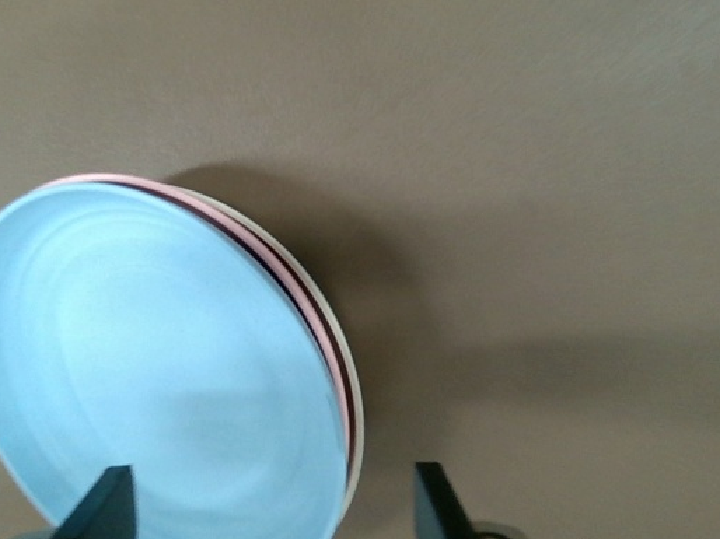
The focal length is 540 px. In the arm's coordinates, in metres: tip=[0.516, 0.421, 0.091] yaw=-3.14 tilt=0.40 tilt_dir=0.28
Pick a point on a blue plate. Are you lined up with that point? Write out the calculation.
Blue plate: pixel (160, 406)
Where the gripper would land: (324, 417)
Gap right in the image ≈ -0.083 m
Gap up in the image ≈ -0.014 m, ignoring height (the point only appears above the landing spot because of the viewpoint)
Image right, in the arm's axes = (cos(yaw), sin(yaw)) = (cos(-3.14), sin(-3.14)) = (-1.000, -0.002)
Image up, in the arm's axes = (-sin(yaw), cos(yaw)) = (0.002, -1.000)
Move = gap right · image right + gap up · image up = -0.083 · (-1.000, -0.002) + (-0.014) · (0.002, -1.000) = (0.083, 0.014) m
New position = tip + move = (0.516, 0.421) + (0.083, 0.014) = (0.599, 0.435) m
Distance to move = √(0.083² + 0.014²) = 0.084 m
Lined up (within 0.02 m)? 0.084 ≥ 0.02, so no
